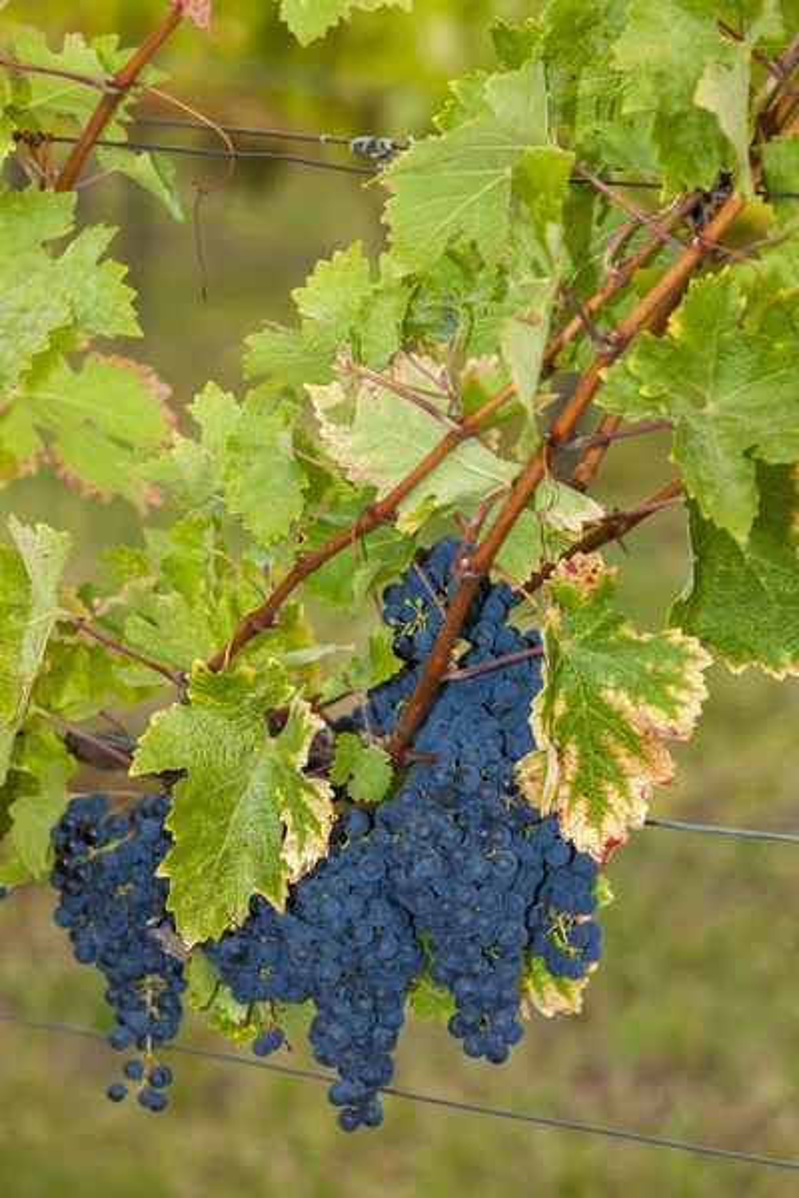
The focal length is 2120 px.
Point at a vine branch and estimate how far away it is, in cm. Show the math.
Pixel: (614, 528)
Endpoints: (528, 584), (682, 484)
Size in the image = sqrt((682 - 528)^2 + (584 - 484)^2) = 184 px
True size: about 9.8 cm
Distance = focal length * true size / size in the image = 2120 * 9.8 / 184 = 112.9 cm
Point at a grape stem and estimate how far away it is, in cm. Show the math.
Pixel: (434, 460)
Endpoints: (210, 667), (698, 192)
Size in the image = sqrt((698 - 210)^2 + (667 - 192)^2) = 681 px
True size: about 34.5 cm
Distance = focal length * true size / size in the image = 2120 * 34.5 / 681 = 107.4 cm
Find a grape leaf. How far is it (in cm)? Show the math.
Pixel: (606, 709)
Endpoints: (598, 857), (614, 570)
Size in the image = sqrt((614 - 598)^2 + (857 - 570)^2) = 287 px
True size: about 14.1 cm
Distance = focal length * true size / size in the image = 2120 * 14.1 / 287 = 104.2 cm
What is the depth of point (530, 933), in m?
1.137
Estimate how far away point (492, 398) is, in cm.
99.1
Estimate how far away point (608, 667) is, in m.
1.043
